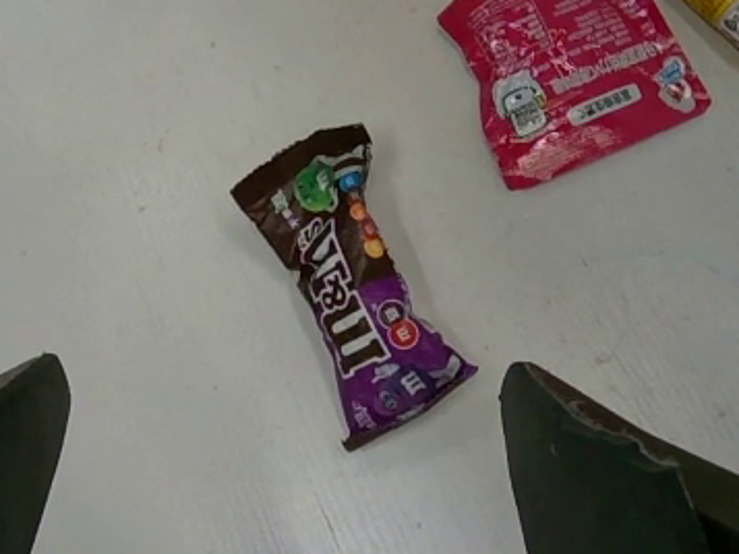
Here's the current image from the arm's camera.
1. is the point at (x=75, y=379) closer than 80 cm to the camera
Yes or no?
Yes.
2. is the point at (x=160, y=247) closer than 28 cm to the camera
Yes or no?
No.
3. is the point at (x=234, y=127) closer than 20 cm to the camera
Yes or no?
No.
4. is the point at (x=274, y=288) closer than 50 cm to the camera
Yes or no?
Yes.
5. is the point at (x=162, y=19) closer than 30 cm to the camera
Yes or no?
No.
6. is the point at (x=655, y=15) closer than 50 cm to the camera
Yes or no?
Yes.
